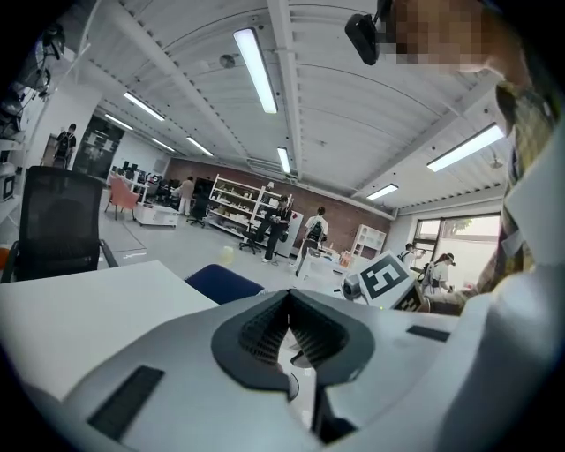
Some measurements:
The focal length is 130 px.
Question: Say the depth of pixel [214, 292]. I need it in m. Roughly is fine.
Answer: 0.5

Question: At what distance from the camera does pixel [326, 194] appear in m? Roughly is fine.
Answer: 4.4

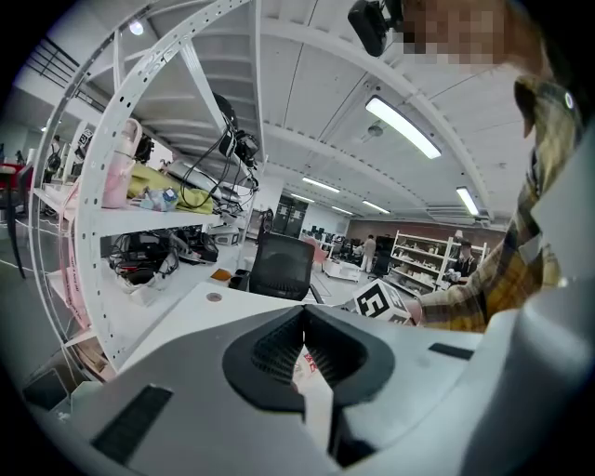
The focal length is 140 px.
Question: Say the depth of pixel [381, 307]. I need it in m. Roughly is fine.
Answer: 0.2

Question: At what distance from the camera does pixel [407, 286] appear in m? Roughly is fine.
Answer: 3.7

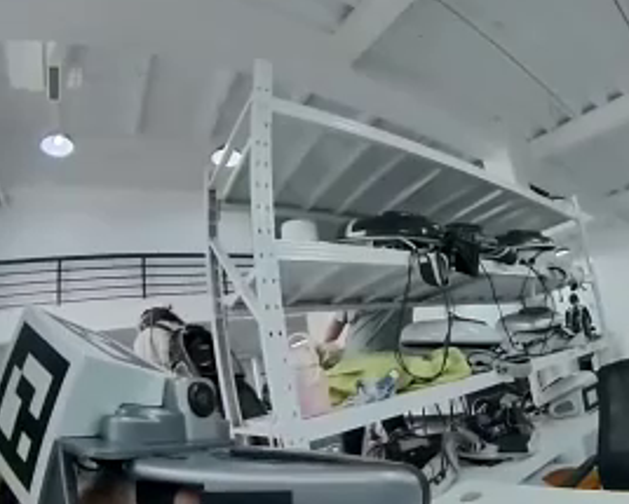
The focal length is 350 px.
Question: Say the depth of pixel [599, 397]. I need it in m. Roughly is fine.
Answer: 0.9

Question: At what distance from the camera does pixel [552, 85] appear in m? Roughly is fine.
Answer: 2.2

